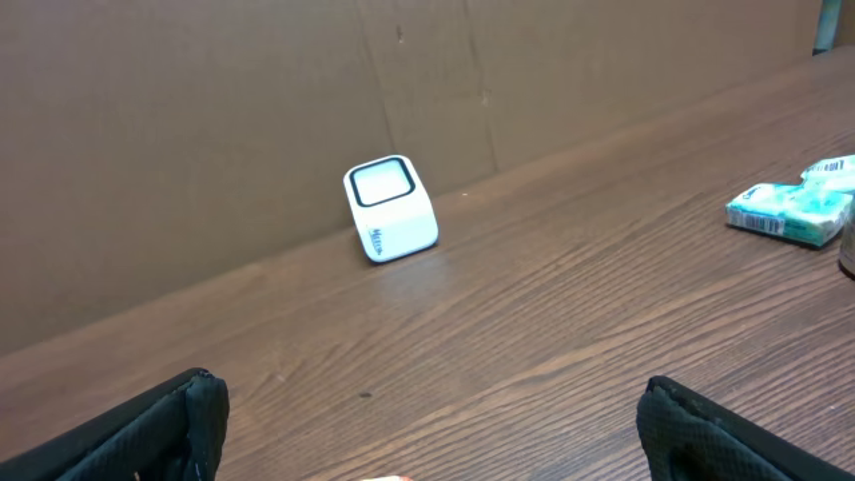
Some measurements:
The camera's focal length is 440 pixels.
| the white barcode scanner span across (inches) | 3.4 |
| the white barcode scanner depth value (inches) | 20.2 |
